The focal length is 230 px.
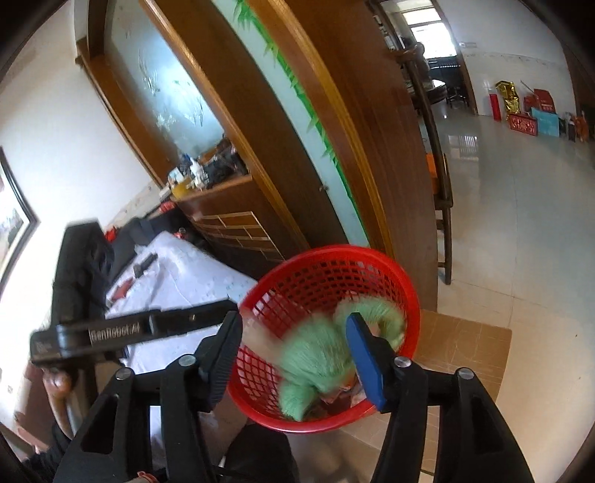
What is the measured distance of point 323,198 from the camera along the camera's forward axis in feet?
1.99

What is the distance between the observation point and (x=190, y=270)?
506 millimetres

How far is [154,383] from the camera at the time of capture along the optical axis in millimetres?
64

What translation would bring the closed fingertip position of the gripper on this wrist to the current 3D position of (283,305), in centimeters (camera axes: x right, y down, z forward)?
(-1.5, 3.0, 18.0)

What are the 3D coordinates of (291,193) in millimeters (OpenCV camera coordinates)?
(-5, -154, 534)

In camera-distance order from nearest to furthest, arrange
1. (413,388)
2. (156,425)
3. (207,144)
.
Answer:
1. (413,388)
2. (156,425)
3. (207,144)

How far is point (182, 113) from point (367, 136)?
2.771 feet

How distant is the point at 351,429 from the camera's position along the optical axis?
0.26 metres

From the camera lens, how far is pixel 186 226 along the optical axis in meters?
1.53

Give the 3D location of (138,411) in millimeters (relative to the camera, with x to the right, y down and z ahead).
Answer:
(-55, 55, 52)

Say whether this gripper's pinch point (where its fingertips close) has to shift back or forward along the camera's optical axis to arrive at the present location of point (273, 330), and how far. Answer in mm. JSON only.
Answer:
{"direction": "forward", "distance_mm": 174}

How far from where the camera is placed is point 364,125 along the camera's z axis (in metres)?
0.27

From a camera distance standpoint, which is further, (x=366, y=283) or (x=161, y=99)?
(x=161, y=99)

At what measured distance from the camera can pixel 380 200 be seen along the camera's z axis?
1.081ft

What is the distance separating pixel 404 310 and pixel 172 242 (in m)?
0.78

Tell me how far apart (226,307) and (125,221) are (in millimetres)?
2033

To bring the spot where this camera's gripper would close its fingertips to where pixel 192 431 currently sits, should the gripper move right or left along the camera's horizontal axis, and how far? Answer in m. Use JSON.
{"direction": "left", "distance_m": 0.029}

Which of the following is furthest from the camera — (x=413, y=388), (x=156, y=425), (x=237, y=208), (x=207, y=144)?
(x=207, y=144)

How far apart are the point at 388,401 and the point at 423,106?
2.236 feet

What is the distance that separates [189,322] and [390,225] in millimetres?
341

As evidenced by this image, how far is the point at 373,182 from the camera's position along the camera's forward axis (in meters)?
0.31

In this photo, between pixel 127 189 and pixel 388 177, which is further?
pixel 127 189

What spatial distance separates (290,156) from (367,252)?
357mm

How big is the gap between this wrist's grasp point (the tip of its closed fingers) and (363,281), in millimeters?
172

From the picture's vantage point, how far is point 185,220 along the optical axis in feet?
4.95

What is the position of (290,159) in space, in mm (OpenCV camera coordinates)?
(-6, -234, 510)

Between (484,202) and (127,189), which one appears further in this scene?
(127,189)
